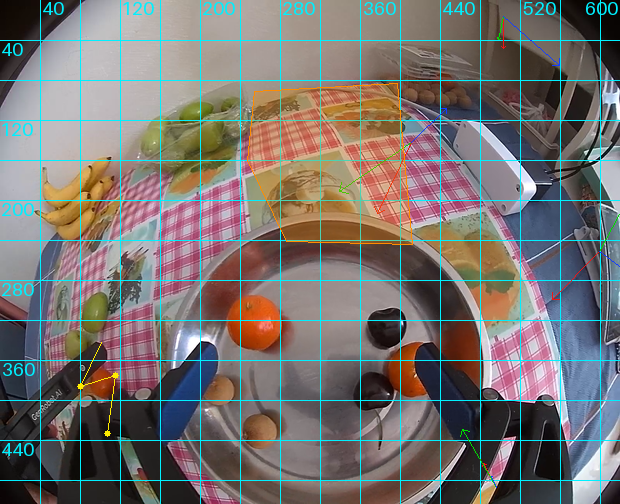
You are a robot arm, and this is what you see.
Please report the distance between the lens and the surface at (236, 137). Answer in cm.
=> From the lens, the surface at (236, 137) is about 29.2 cm away.
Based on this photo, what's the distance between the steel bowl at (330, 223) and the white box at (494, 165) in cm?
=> Straight-line distance, the steel bowl at (330, 223) to the white box at (494, 165): 19.1 cm.
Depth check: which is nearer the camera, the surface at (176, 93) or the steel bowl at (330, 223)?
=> Between the steel bowl at (330, 223) and the surface at (176, 93), the nearer to the camera turns out to be the steel bowl at (330, 223).
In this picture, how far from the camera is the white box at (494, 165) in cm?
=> The estimated depth of the white box at (494, 165) from the camera is 17.7 cm.
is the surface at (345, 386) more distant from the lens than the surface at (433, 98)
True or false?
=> False.
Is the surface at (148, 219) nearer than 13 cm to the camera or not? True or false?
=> False.
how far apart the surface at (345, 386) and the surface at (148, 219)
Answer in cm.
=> distance from the surface at (345, 386) to the surface at (148, 219) is roughly 31.7 cm
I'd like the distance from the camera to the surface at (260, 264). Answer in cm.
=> From the look of it, the surface at (260, 264) is 19.3 cm from the camera.
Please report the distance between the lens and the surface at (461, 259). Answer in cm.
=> Looking through the camera, the surface at (461, 259) is about 18.1 cm away.
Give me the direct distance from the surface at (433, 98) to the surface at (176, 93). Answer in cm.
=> The actual distance between the surface at (433, 98) and the surface at (176, 93) is close to 42.8 cm.
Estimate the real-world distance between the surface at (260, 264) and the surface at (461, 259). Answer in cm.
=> Straight-line distance, the surface at (260, 264) to the surface at (461, 259): 17.5 cm.
